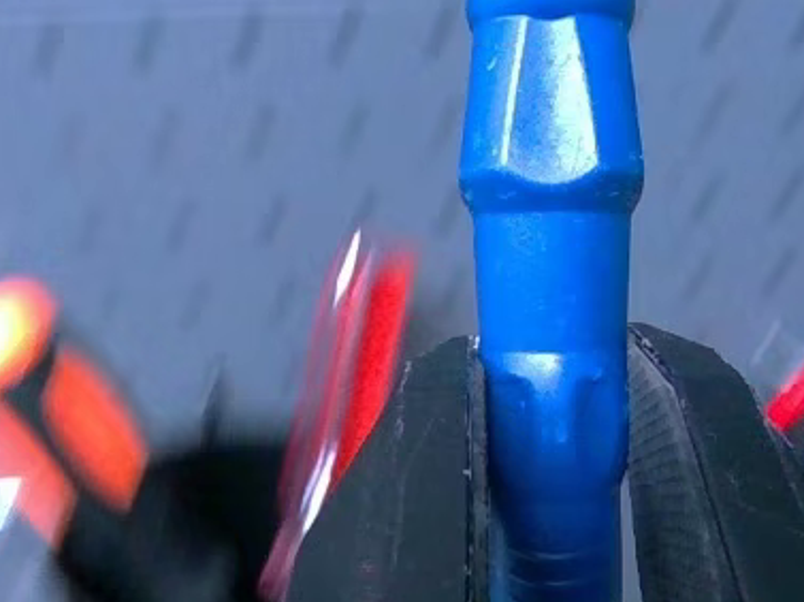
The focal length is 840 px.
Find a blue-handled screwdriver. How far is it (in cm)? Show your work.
Position in the image: (551, 391)
Edges: (478, 314), (625, 314)
Apparent span = 625 - 478 = 147 px
Actual span: about 1.6 cm
Depth = focal length * actual span / apparent span = 840 * 1.6 / 147 = 9.1 cm
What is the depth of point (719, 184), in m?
0.272
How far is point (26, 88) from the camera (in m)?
0.236
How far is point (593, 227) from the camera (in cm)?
9.1
